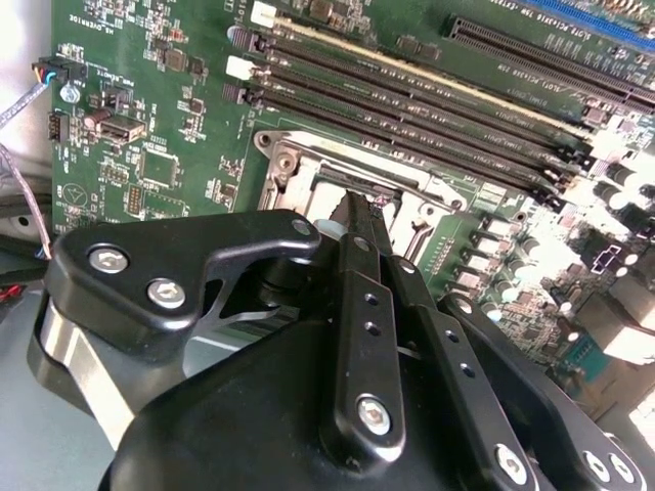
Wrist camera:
- lens-to-pixel column 608, row 59 distance: 16.1 centimeters
- pixel column 349, row 464 z distance from camera: 6.0 centimeters
- sensor-to-pixel column 178, row 185 distance: 19.6 centimeters
- pixel column 55, row 16 camera depth: 16.4 centimeters
- depth offset pixel column 36, row 250 relative to pixel column 513, row 81: 6.7 centimeters
- range to pixel column 278, row 108: 17.0 centimeters
